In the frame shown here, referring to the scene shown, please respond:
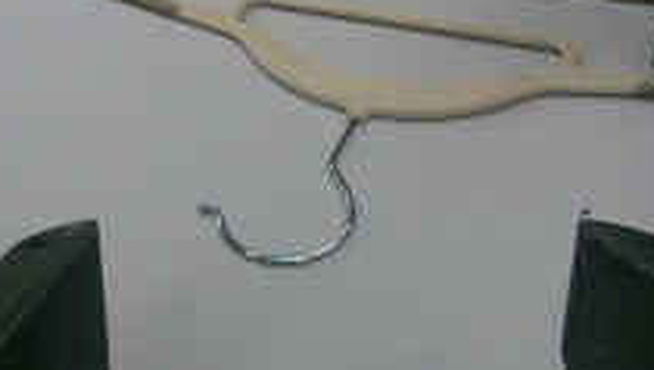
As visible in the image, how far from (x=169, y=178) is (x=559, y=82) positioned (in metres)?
0.164

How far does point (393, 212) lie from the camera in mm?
236

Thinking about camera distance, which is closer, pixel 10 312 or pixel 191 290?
pixel 10 312

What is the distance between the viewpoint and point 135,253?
0.726 feet

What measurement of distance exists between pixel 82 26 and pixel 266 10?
0.289 feet

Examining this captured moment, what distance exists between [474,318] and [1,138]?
19.2cm

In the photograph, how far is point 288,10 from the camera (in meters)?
0.330

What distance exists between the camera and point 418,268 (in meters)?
0.220

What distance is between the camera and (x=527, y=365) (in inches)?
7.72

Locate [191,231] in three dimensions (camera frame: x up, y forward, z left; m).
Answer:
(-0.016, 0.228, 0.047)

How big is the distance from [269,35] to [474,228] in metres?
0.137

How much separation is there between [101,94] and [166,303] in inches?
4.51

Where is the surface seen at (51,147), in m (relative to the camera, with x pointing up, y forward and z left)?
(0.015, 0.258, 0.108)

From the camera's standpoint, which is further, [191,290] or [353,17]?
[353,17]

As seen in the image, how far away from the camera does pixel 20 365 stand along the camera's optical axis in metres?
0.070

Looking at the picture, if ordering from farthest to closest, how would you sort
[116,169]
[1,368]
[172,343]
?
[116,169], [172,343], [1,368]

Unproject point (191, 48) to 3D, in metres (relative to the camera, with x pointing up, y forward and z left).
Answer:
(0.062, 0.306, 0.062)

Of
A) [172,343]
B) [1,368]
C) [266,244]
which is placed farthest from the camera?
[266,244]

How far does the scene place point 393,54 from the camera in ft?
0.994

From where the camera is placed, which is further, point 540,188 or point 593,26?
point 593,26

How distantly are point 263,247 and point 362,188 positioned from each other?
0.044 m

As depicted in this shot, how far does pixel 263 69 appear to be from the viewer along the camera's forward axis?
0.960 ft

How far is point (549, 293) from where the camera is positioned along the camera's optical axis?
214 mm
